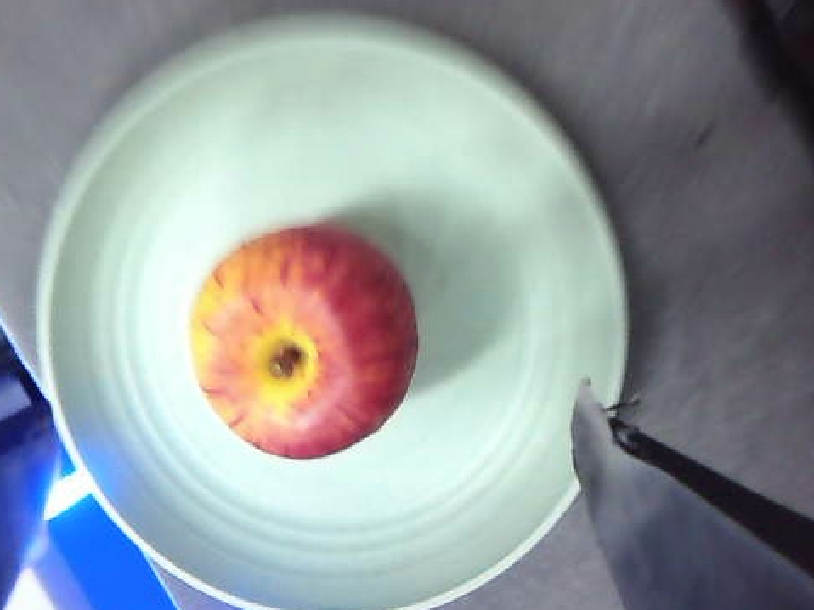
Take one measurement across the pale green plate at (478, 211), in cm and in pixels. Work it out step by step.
Real size ~ 20.3 cm
Edge pixels: (36, 319), (626, 319)
Size in the image = 626 - 36 = 590 px
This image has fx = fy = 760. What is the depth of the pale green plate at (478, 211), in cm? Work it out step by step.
Distance = focal length * real size / size in the image = 760 * 20.3 / 590 = 26.1 cm
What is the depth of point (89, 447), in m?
0.280
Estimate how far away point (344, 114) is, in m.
0.271
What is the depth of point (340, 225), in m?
0.282
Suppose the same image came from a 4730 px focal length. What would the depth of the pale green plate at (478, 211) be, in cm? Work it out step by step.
Distance = focal length * real size / size in the image = 4730 * 20.3 / 590 = 162.7 cm
